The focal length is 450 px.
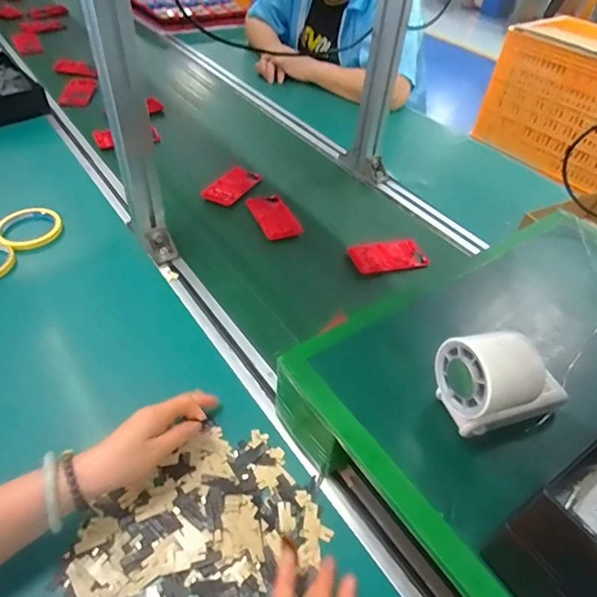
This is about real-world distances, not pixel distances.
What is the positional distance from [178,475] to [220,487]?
45 millimetres

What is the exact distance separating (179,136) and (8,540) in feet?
2.883

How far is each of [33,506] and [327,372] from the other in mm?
269

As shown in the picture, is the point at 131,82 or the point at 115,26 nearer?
the point at 115,26

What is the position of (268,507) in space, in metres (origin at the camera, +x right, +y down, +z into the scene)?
(-0.029, 0.203, 0.440)

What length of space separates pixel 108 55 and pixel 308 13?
896 millimetres

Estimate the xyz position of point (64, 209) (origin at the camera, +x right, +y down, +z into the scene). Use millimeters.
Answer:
(-378, -143, 732)

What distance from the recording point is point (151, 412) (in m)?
0.422

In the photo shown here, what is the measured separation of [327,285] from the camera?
0.666m

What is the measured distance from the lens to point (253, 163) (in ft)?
3.331

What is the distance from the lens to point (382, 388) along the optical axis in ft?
1.396

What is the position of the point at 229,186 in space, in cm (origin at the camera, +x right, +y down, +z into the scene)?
(-12.3, -19.9, 80.4)

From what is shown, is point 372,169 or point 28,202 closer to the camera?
point 28,202

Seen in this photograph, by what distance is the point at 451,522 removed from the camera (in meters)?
0.343

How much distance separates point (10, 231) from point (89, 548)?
490 millimetres

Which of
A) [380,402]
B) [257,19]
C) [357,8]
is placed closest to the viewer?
[380,402]

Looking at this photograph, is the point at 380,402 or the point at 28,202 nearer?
the point at 380,402

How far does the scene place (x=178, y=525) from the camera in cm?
42.0

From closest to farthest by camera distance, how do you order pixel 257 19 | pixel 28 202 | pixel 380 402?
pixel 380 402, pixel 28 202, pixel 257 19

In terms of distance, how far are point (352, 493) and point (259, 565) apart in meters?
0.111

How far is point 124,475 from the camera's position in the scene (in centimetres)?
39.2

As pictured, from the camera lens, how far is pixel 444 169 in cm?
119.4

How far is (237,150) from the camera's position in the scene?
3.395ft
